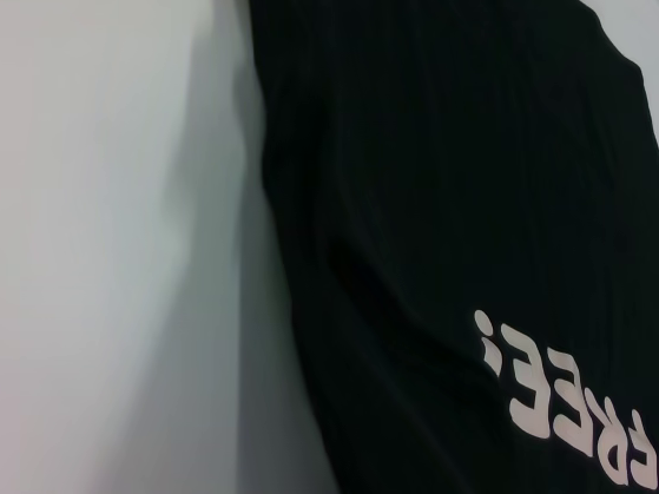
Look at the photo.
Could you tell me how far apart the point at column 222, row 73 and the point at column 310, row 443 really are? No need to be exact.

14cm.

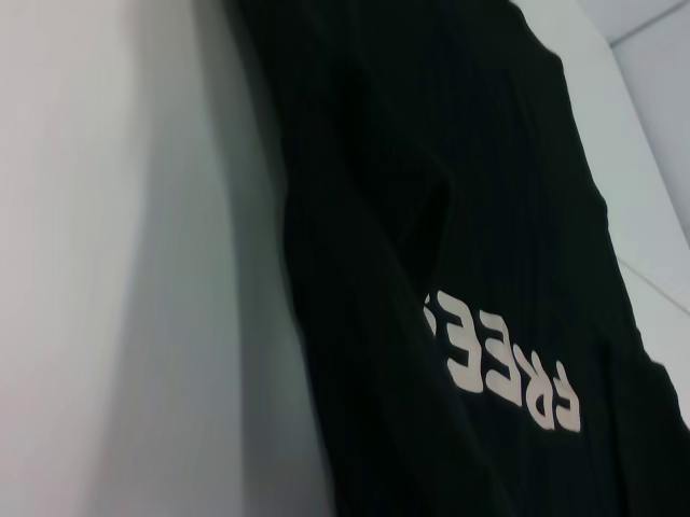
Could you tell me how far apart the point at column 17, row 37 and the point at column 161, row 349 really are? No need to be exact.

11cm.

